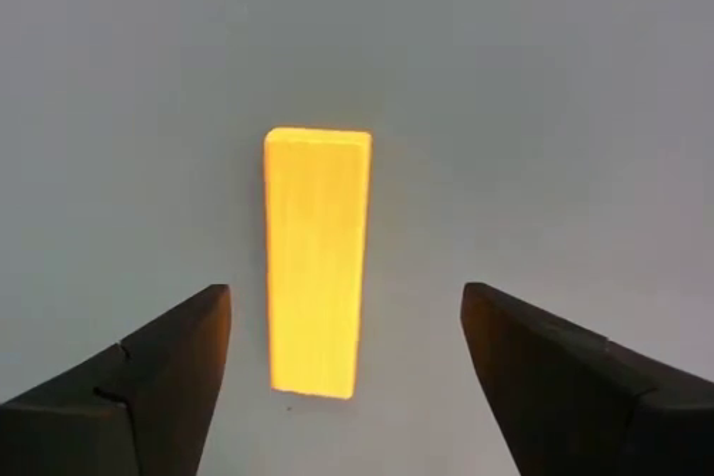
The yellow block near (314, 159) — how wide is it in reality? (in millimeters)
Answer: 28 mm
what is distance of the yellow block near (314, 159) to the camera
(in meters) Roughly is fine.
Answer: 0.13 m
